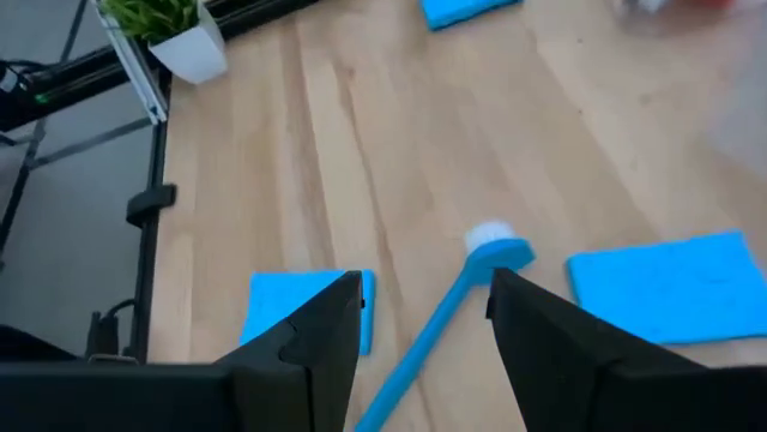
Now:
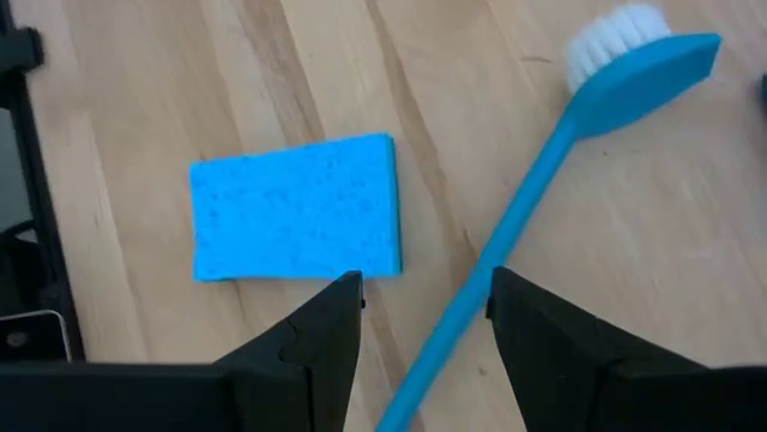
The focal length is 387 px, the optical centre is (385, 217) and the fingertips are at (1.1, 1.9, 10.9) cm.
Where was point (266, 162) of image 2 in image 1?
[298, 278]
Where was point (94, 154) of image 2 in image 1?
[189, 262]
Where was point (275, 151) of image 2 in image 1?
[304, 272]
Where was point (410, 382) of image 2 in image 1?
[366, 417]
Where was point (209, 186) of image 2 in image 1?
[260, 288]
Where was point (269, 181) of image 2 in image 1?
[297, 289]
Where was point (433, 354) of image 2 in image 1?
[384, 398]
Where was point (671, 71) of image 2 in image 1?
[508, 254]
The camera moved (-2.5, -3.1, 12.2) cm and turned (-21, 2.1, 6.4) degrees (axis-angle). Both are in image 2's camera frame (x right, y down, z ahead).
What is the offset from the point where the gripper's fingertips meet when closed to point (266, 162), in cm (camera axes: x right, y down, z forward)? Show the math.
Match in image 1: (298, 278)
Lens distortion: small, but the shift is too small to rely on once the turn is undone
Depth by eye ~ 18.2 cm
Right of the camera = (x - centre x) * depth / focal length = (266 - 385) * 18.2 / 387 = -5.6 cm
Down from the camera = (y - centre y) * depth / focal length = (162 - 217) * 18.2 / 387 = -2.6 cm
From the fingertips = (right, down, depth) - fingertips = (-5.6, -2.6, 18.2) - (1.1, 1.9, 10.9) = (-6.7, -4.5, 7.3) cm
Between the fingers? no
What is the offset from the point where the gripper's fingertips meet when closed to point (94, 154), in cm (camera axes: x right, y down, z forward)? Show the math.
Match in image 1: (189, 262)
Lens distortion: small
Corrected for the turn = (189, 262) rotated by (21, -2.1, -6.4) degrees = (166, 141)
Disparity in x = 166 - 94 = 72 px
Pixels from centre = 166 - 385 = -219 px
Depth = (focal length * move right - pixels from centre * move ahead) / disparity = (387 * (-2.5) - (-219) * 12.2) / 72 = (-967.5 - (-2671.8)) / 72 = 1704.3 / 72 = 23.7 cm
Right of the camera ~ -18.1 cm
Down from the camera ~ -3.9 cm
From the fingertips = (right, down, depth) - fingertips = (-18.1, -3.9, 23.7) - (1.1, 1.9, 10.9) = (-19.2, -5.8, 12.8) cm
Between the fingers? no
